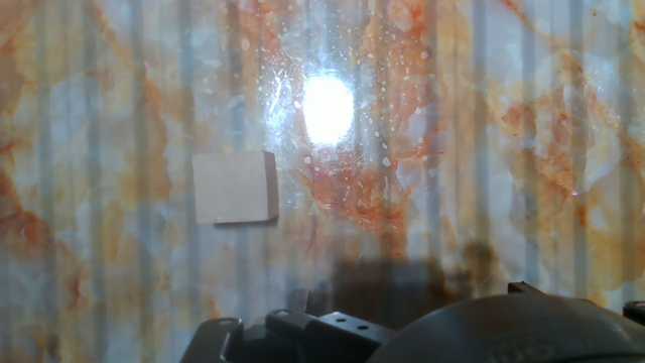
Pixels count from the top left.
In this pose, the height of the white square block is 6.2 centimetres.
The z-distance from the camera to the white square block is 36.6 centimetres.
